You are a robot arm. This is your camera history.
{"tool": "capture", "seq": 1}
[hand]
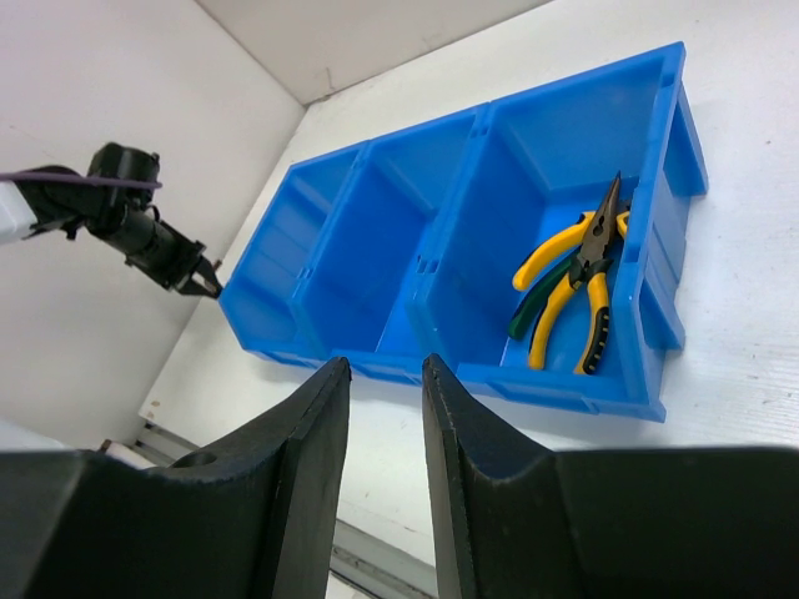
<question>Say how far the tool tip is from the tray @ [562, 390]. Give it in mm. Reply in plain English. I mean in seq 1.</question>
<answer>The tray @ [562, 390] is 199 millimeters away.</answer>
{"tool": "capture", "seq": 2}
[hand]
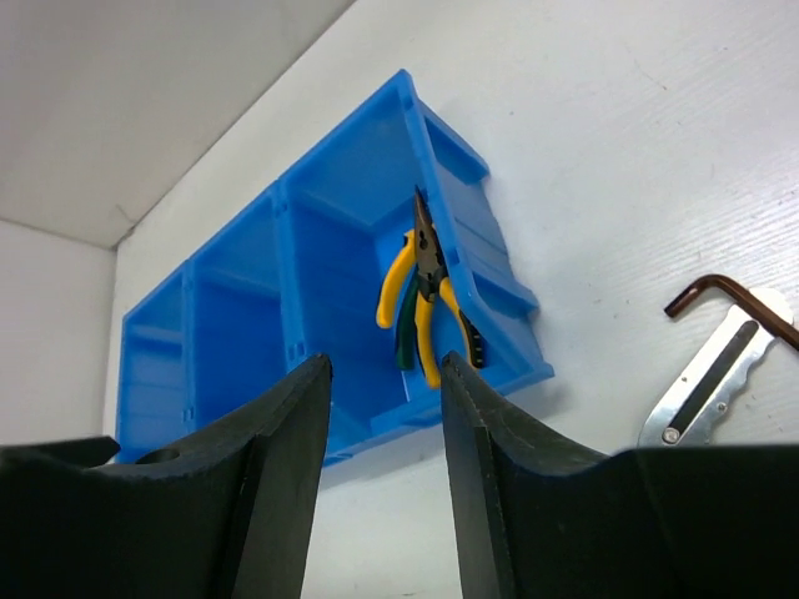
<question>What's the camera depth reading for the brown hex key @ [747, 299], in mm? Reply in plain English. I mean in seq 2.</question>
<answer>278 millimeters from the camera.</answer>
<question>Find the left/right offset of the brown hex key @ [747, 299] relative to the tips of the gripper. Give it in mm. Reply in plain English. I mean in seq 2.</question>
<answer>Around 203 millimeters to the right.</answer>
